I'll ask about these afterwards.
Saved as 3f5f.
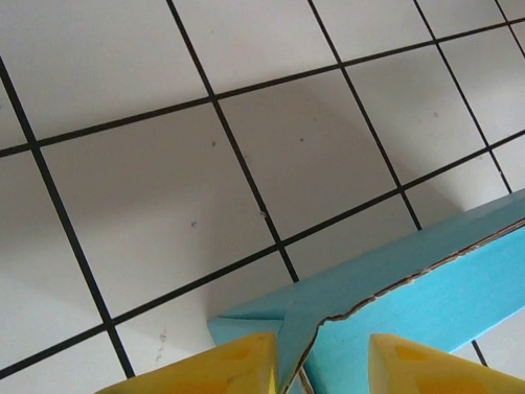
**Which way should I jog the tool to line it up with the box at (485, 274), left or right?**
Right

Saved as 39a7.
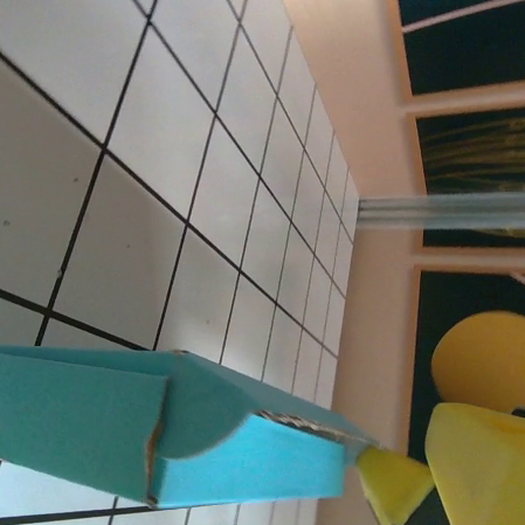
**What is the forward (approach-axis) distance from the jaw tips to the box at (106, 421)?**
About 1.7 cm

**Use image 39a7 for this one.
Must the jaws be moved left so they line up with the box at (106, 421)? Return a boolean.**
True

